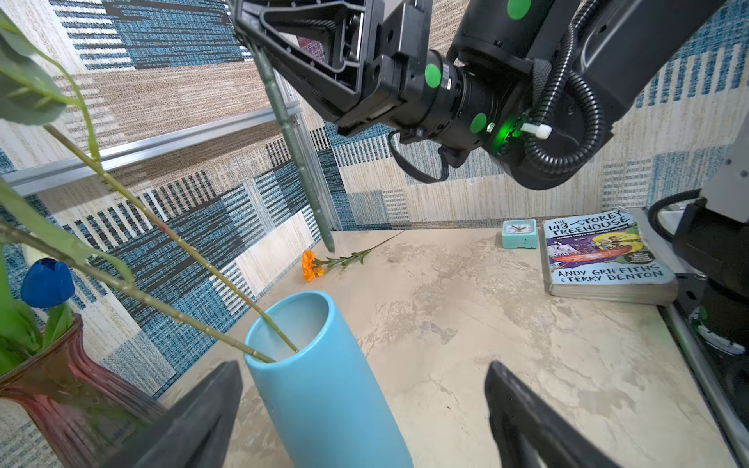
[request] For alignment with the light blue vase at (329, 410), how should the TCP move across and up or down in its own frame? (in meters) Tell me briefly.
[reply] You'd move 0.019 m to the left and 0.093 m down.
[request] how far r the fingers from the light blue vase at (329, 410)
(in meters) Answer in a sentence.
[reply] Right now, the light blue vase at (329, 410) is 0.105 m from the gripper tips.
